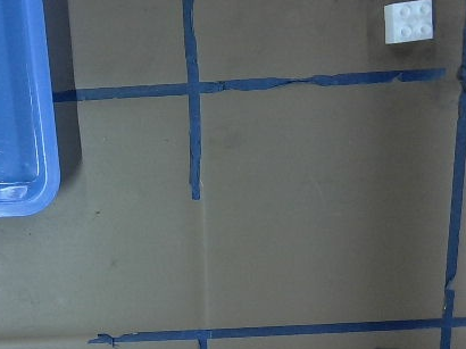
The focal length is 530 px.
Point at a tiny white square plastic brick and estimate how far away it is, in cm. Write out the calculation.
Location: (408, 19)
Endpoints: (406, 2), (411, 41)
Span in pixels = √((411 - 406)² + (41 - 2)²) = 39 px
Real span ≈ 3.1 cm
Distance = focal length · real span / span in pixels = 530 · 3.1 / 39 = 42.1 cm
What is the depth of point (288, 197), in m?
0.484
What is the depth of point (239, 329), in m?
0.515
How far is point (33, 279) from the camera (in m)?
0.505
